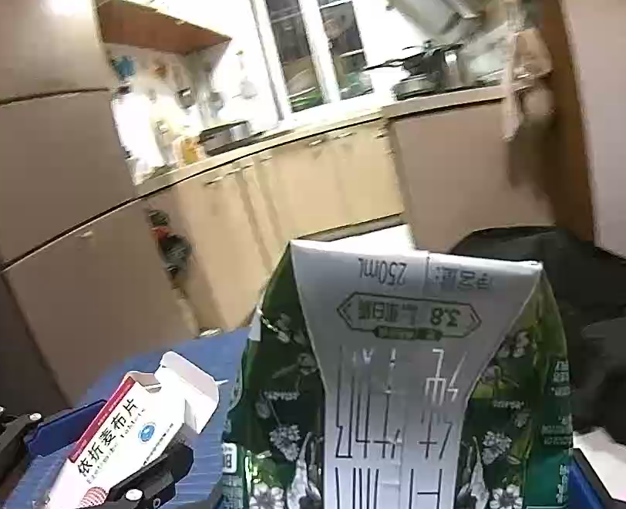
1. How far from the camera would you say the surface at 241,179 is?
Around 242.7cm.
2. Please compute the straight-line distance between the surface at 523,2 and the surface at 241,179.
About 161.0cm, straight-line.
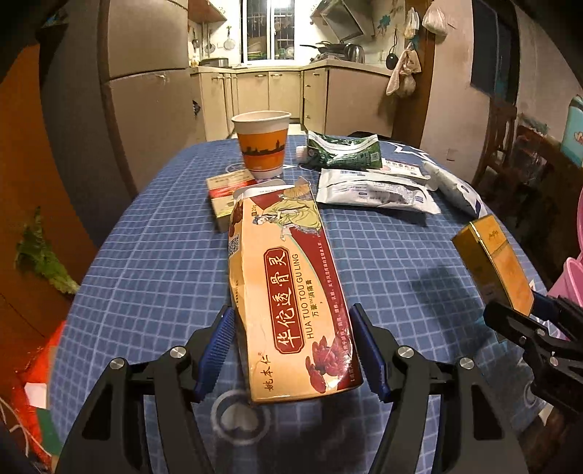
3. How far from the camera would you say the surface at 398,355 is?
Around 7.1cm.
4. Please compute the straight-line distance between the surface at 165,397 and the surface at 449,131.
About 165.8cm, straight-line.
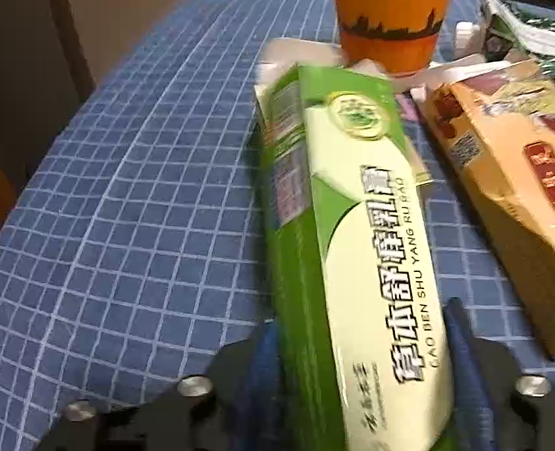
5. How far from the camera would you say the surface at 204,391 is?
Around 8.0cm.
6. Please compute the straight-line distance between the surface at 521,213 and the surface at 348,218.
About 7.3cm, straight-line.
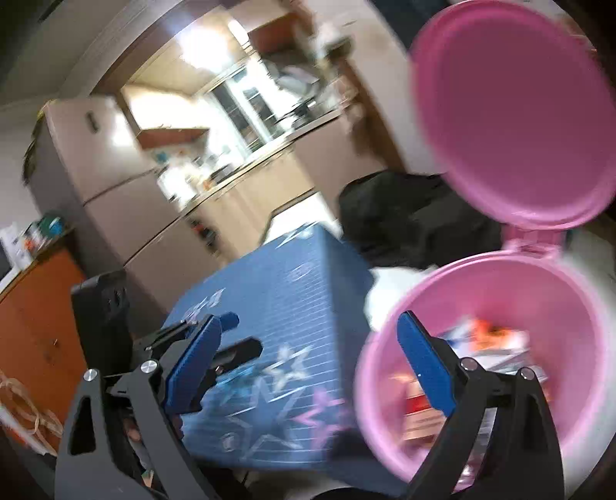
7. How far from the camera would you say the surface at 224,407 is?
Around 25.2cm.
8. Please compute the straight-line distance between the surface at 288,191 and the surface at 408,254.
About 230.1cm, straight-line.
